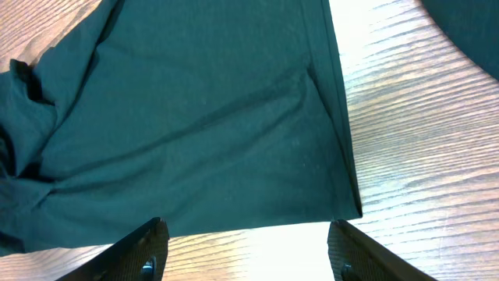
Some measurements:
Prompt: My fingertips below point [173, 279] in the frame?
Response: No.

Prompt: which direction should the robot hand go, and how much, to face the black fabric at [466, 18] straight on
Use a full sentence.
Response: The end effector points straight at the black fabric at [466, 18] after shifting 6.5 inches to the right and 3.0 inches up.

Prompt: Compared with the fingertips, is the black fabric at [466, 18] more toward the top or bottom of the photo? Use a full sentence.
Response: The black fabric at [466, 18] is nearer the top of the photo than the fingertips.

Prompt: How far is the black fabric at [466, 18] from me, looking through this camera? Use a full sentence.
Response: The depth of the black fabric at [466, 18] is 7.4 inches.

